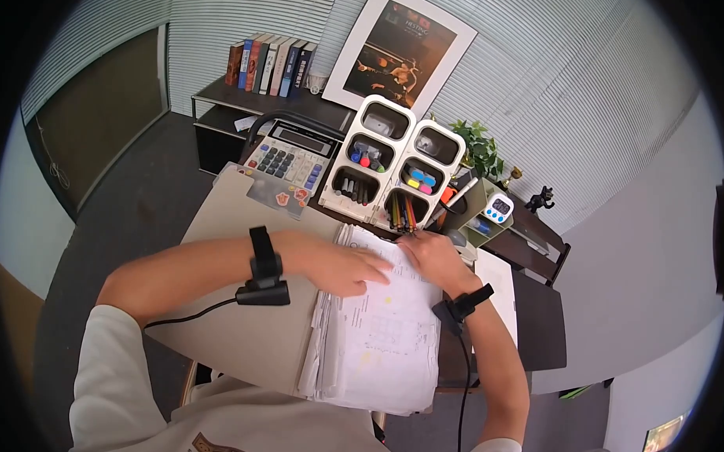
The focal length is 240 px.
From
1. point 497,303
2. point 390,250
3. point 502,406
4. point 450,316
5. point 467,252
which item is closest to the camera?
point 502,406

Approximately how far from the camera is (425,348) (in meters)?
0.361

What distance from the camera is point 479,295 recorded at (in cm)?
34.4

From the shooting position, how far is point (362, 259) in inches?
13.60

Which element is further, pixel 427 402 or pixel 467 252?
pixel 467 252

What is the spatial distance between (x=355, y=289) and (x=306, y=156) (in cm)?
30.1

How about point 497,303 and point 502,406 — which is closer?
point 502,406

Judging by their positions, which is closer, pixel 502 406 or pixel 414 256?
pixel 502 406

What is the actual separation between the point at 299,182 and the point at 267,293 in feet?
0.784

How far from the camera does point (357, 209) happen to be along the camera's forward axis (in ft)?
1.484

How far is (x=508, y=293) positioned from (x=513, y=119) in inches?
36.90

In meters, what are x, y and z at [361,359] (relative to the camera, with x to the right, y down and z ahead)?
(-0.001, 0.201, 0.324)

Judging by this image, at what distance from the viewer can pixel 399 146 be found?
1.338ft

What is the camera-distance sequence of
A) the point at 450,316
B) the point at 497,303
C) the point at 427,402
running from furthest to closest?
the point at 497,303
the point at 450,316
the point at 427,402

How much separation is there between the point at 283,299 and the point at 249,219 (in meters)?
0.141

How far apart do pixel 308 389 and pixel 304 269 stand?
169mm

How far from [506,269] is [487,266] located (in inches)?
3.04

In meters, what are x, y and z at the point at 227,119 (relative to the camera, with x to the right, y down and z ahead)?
(-0.638, -0.518, 0.943)

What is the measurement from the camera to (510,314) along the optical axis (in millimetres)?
601

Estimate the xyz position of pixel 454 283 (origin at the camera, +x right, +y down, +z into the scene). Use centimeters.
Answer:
(14.8, 9.1, 35.9)

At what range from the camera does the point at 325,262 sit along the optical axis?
0.288 meters

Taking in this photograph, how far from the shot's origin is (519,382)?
0.798 ft

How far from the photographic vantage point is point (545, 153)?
108.4cm
